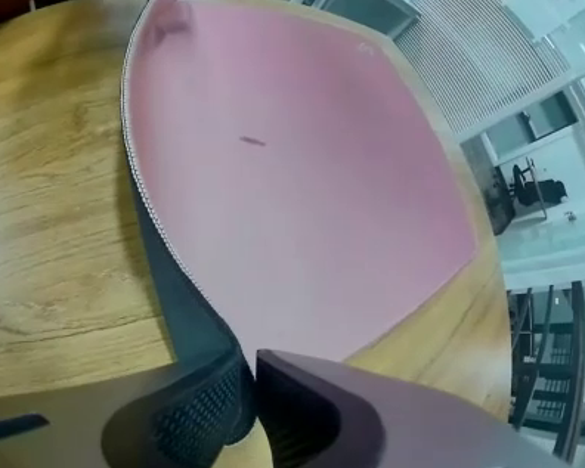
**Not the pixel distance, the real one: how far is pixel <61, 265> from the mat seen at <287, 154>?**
They're about 19.8 centimetres apart.

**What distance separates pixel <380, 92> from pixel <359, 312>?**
Best guess: 30.6 centimetres.

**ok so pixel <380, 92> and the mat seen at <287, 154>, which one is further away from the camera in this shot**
That's pixel <380, 92>.

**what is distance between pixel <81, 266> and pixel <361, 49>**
Looks like 47.6 centimetres.

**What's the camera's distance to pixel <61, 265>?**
10.0 centimetres from the camera.

